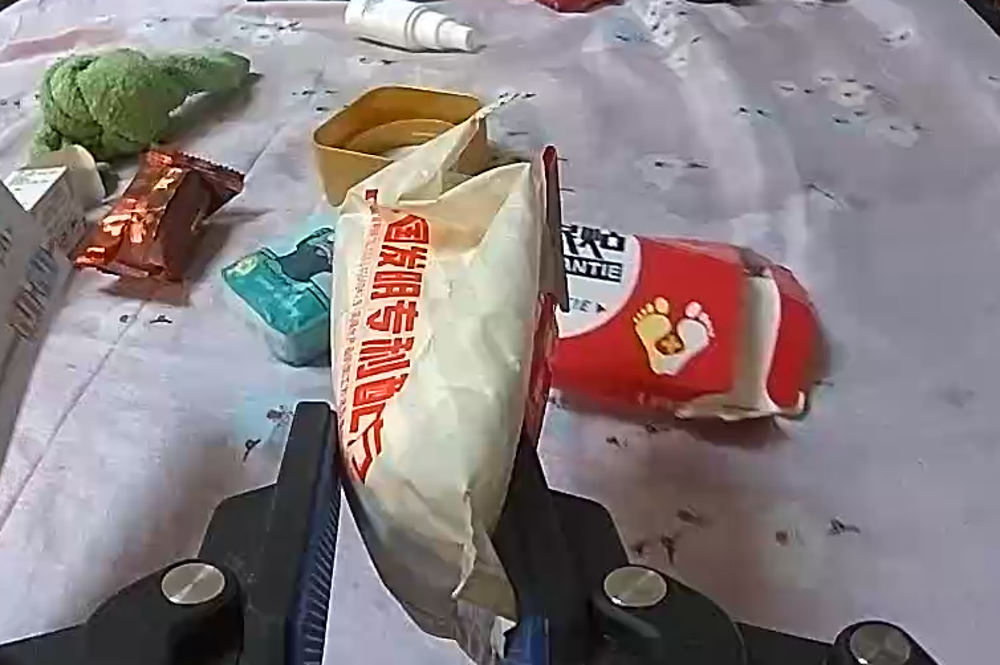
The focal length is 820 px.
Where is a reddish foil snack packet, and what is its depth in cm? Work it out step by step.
Pixel: (165, 217)
Edge pixels: (117, 198), (201, 244)
Size in pixels = sqrt((201 - 117)^2 + (244 - 198)^2) = 96 px
Real size ≈ 4.1 cm
Distance = focal length * real size / size in pixels = 820 * 4.1 / 96 = 35.0 cm
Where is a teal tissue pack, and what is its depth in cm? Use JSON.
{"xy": [284, 290], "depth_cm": 27.3}
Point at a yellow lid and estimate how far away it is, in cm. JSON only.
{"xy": [397, 125], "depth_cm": 37.8}
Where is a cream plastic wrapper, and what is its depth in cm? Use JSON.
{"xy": [437, 323], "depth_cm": 11.3}
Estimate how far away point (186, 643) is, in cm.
7.1
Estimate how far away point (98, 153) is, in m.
0.419
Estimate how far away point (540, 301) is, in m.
0.115
